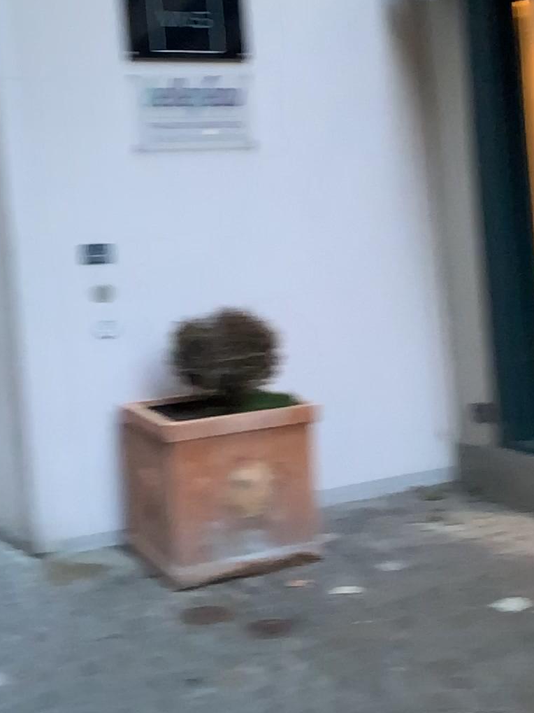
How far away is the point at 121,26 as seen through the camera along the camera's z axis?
4288 mm

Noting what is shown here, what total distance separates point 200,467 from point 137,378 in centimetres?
64

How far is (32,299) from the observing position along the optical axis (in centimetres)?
426

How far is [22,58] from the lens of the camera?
13.8 feet

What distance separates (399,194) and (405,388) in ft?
2.70

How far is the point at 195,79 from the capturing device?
4456mm

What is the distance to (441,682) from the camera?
9.60 feet

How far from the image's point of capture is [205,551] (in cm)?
393

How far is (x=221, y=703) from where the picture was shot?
9.58 ft

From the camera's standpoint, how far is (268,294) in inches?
179

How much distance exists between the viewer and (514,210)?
4.48 m

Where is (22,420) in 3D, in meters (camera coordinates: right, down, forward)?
(-0.89, 0.23, 4.18)

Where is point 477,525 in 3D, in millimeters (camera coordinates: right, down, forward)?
(792, 631, 4209)

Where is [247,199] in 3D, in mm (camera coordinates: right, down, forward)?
(-80, -633, 4514)

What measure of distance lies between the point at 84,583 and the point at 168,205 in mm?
1458
